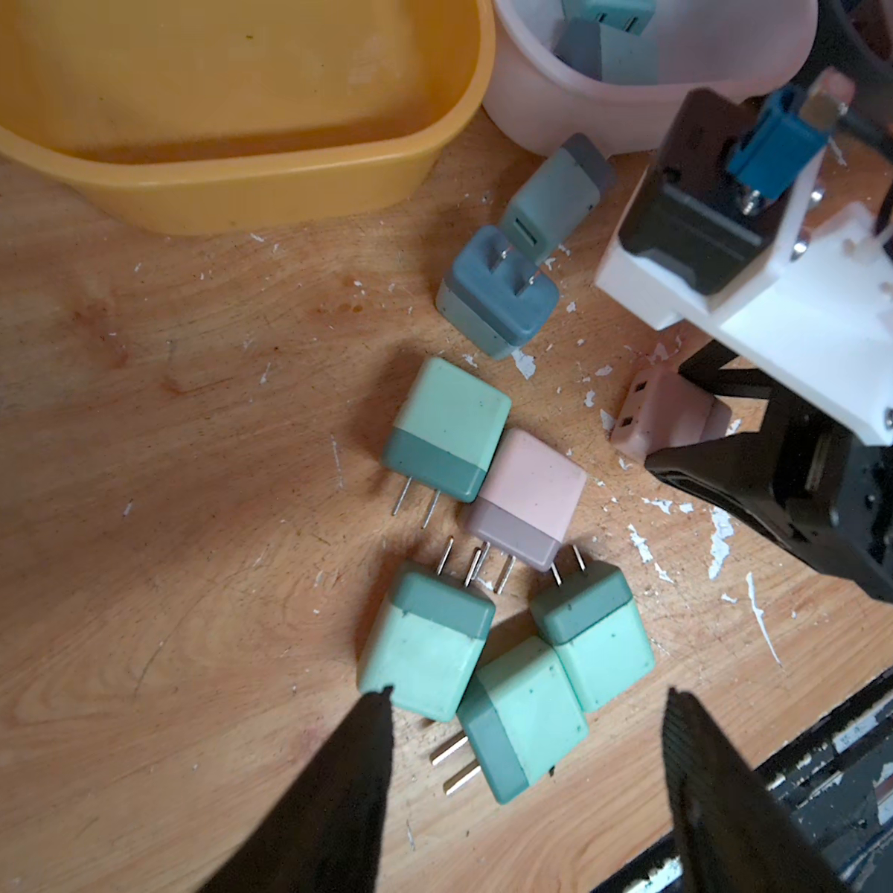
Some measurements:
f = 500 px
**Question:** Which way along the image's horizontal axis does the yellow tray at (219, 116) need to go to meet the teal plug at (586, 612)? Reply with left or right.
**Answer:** right

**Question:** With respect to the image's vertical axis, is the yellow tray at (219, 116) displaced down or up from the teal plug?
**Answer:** up

